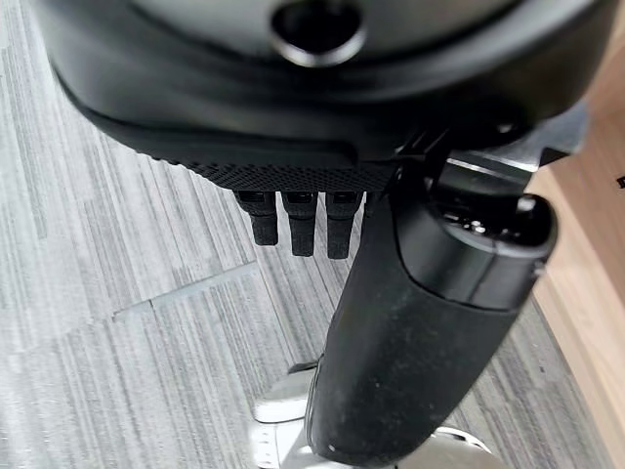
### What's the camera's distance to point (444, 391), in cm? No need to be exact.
8cm

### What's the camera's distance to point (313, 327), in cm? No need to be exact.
45cm

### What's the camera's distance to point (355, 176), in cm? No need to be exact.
7cm

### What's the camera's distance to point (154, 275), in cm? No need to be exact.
46cm

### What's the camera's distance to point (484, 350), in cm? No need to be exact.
7cm

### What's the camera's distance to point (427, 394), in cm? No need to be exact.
8cm

